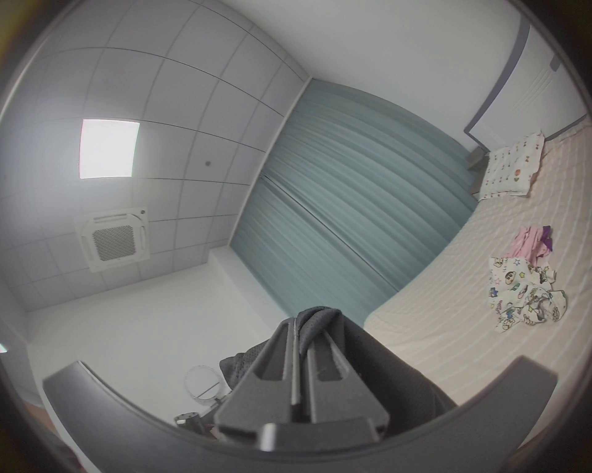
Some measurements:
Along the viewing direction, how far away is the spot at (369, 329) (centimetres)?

About 122.9 centimetres

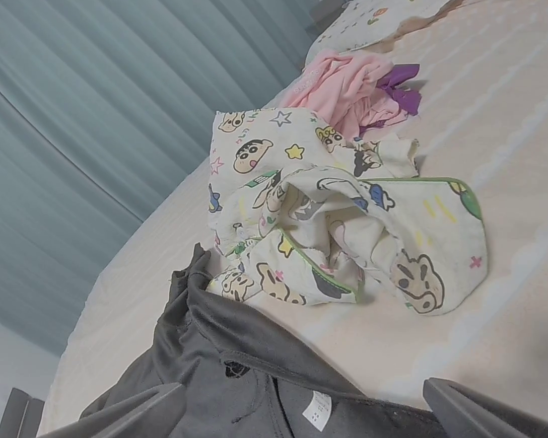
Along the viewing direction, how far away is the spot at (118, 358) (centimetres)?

About 40.6 centimetres

